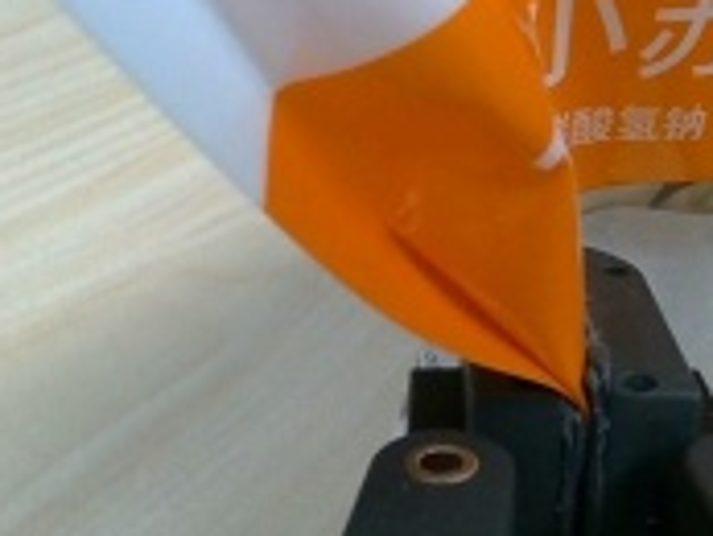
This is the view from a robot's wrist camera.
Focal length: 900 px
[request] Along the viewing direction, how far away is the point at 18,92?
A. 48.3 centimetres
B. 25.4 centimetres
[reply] B
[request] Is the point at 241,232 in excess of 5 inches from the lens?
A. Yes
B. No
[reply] A
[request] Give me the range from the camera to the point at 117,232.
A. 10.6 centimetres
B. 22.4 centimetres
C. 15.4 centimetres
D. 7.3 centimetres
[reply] B
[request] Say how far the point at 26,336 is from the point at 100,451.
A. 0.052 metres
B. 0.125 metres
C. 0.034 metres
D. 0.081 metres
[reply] C
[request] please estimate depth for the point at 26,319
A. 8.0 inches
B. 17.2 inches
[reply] A
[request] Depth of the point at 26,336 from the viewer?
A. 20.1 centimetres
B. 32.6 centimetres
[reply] A
